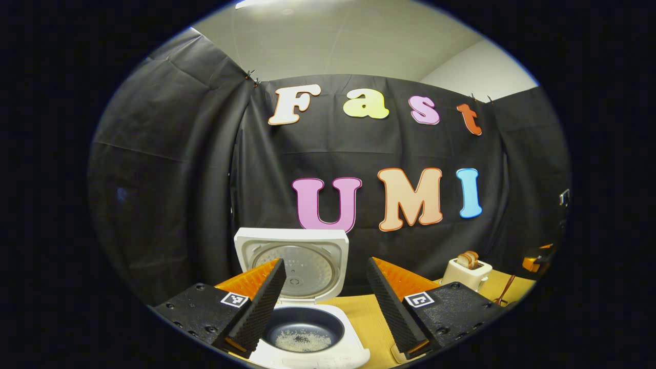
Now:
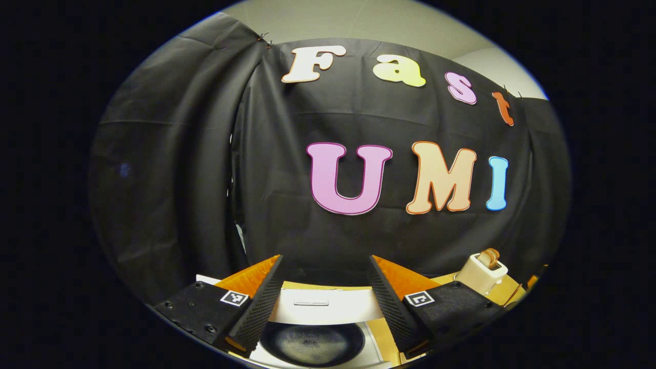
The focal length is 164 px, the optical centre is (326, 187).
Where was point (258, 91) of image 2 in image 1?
[249, 133]
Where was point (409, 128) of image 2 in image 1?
[376, 158]
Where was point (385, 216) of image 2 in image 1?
[363, 235]
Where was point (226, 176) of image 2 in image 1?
[227, 207]
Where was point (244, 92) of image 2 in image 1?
[238, 134]
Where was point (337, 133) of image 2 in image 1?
[316, 168]
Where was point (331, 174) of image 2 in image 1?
[313, 204]
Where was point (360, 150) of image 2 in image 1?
[335, 183]
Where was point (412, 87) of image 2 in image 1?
[377, 120]
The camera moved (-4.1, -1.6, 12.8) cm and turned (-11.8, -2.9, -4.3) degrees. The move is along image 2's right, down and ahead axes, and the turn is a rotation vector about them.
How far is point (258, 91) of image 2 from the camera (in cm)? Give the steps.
Match in image 1: (249, 133)
Lens distortion: too large to triangulate
Depth by eye: about 56.7 cm
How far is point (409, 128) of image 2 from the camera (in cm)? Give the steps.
Match in image 1: (376, 158)
Lens distortion: too large to triangulate
Depth by eye: about 52.5 cm
